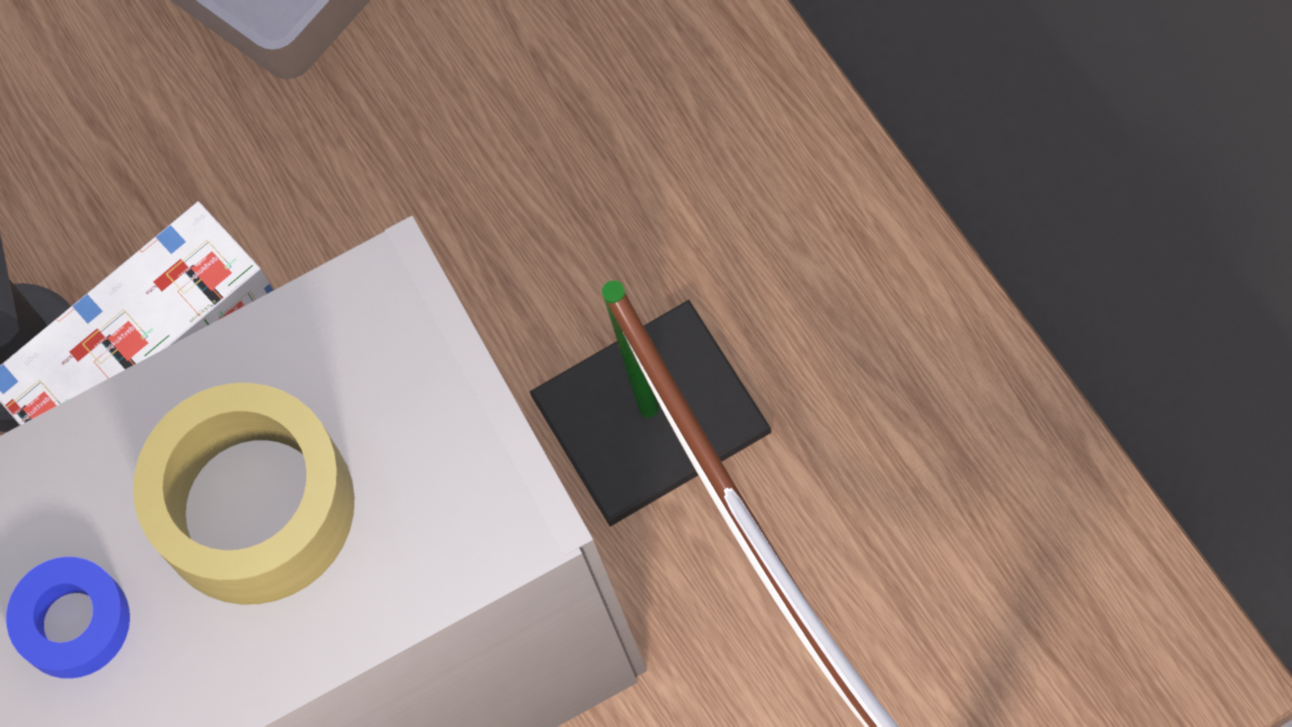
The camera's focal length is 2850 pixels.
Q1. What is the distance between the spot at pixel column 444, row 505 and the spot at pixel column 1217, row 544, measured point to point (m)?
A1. 1.14 m

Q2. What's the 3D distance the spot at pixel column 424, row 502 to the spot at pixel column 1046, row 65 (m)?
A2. 0.81 m

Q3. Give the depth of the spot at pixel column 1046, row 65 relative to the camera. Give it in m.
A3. 2.13 m

